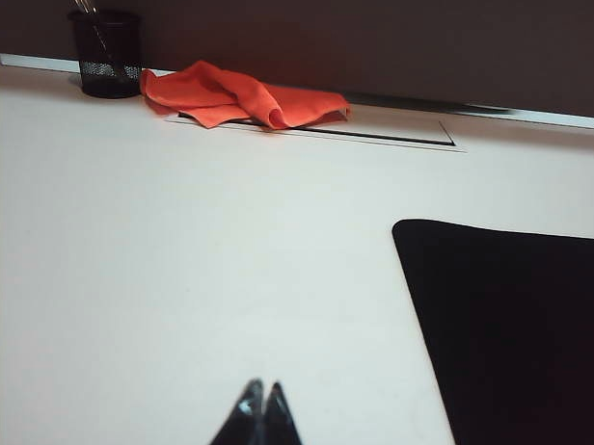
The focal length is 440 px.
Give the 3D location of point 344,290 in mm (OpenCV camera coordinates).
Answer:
(36, 52, 331)

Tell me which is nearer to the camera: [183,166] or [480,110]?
[183,166]

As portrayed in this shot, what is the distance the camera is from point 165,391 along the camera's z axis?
248mm

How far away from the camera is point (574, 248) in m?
0.404

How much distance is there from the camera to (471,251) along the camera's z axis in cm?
38.4

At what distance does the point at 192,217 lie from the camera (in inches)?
15.52

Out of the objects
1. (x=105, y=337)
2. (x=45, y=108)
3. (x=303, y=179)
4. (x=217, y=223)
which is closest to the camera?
(x=105, y=337)

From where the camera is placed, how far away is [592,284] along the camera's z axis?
1.181 ft

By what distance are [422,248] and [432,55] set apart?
389 millimetres

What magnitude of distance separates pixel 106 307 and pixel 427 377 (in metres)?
0.213

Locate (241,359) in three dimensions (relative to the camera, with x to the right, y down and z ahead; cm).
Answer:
(-3.4, 8.4, 27.0)

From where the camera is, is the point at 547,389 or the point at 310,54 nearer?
the point at 547,389

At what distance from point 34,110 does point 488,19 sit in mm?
621

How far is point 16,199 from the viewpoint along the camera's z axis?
393mm

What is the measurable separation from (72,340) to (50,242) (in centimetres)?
11.0

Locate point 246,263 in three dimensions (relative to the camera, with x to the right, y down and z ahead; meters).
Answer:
(-0.040, 0.032, 0.347)

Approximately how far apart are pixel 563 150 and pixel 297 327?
53.0 cm

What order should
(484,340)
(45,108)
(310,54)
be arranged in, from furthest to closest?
1. (310,54)
2. (45,108)
3. (484,340)

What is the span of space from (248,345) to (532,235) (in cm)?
29.9

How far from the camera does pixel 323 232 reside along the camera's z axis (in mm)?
394

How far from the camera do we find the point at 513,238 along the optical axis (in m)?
0.408

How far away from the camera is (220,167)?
481 mm

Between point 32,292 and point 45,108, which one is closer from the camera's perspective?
point 32,292
